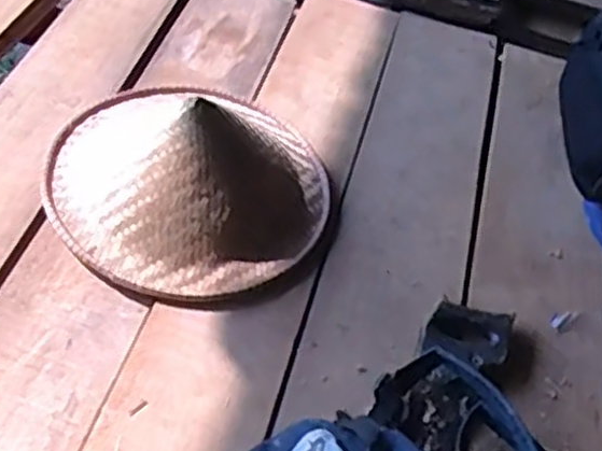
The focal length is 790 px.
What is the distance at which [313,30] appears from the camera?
1.462 meters

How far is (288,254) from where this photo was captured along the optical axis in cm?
109.0

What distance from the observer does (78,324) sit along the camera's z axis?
97.6 centimetres

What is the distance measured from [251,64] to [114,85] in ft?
0.808

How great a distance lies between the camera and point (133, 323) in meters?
0.993

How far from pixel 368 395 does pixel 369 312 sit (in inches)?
4.72

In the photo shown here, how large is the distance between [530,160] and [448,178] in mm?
144

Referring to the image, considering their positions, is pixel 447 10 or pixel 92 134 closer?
pixel 92 134

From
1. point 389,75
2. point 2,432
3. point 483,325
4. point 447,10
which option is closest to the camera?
point 2,432

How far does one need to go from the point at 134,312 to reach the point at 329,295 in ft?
0.842

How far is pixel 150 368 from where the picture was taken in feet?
3.088

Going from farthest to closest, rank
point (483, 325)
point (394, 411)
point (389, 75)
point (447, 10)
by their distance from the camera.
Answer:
point (447, 10) > point (389, 75) > point (483, 325) > point (394, 411)

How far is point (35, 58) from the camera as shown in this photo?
3.934 feet

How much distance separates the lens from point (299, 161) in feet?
3.929

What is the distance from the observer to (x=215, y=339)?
0.993 meters

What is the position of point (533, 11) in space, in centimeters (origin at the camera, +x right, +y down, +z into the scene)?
(45.7, -42.8, 164.1)

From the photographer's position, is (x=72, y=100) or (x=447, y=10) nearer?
(x=72, y=100)

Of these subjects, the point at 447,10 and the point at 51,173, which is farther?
the point at 447,10

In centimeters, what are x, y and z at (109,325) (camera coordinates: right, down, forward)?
(-24.2, 12.7, 98.3)

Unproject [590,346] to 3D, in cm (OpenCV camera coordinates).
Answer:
(37.1, 15.5, 110.4)

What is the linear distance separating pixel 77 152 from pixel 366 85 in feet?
1.739

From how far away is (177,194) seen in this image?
40.90 inches

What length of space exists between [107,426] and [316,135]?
0.597 meters
